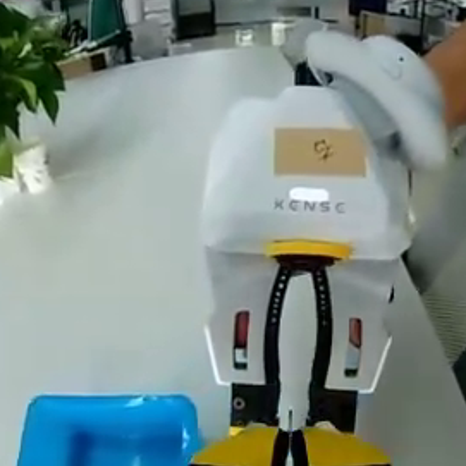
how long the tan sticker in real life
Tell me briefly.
2.6 cm.
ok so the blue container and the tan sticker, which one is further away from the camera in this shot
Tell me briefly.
Looks like the blue container.
